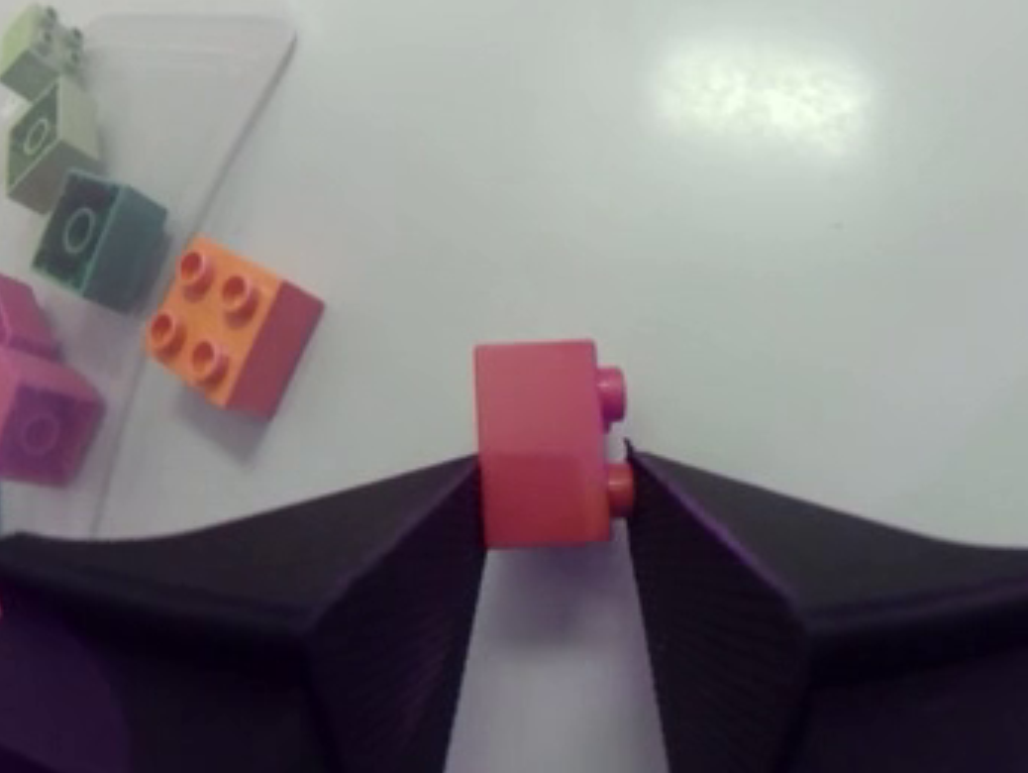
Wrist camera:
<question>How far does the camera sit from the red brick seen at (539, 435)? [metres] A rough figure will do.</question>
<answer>About 0.10 m.</answer>
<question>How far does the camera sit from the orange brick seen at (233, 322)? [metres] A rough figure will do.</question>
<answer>About 0.14 m.</answer>
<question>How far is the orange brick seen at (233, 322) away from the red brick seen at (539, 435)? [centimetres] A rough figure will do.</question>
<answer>8 cm or so.</answer>
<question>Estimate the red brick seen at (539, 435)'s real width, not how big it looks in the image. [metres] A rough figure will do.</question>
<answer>Around 0.02 m across.</answer>
